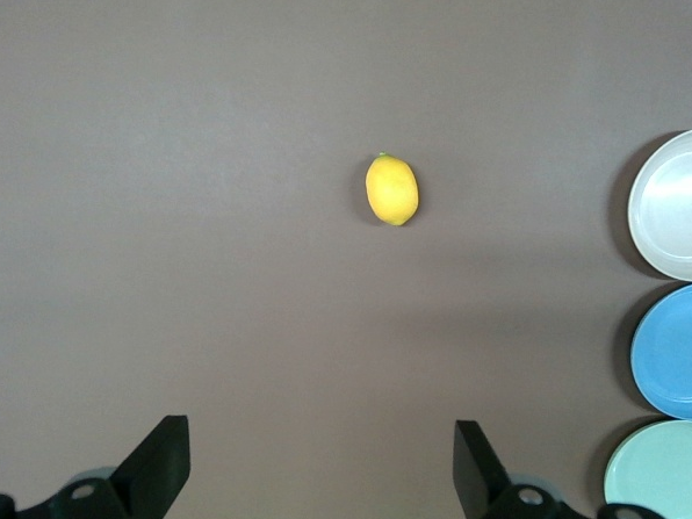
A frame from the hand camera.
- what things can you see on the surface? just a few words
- a lemon and three plates
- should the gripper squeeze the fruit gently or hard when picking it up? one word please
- gently
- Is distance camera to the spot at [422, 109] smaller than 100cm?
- yes
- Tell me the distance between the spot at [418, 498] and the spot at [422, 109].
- approximately 56.0cm
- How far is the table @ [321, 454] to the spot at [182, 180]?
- approximately 43.8cm
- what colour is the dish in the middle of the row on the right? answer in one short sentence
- it's blue.
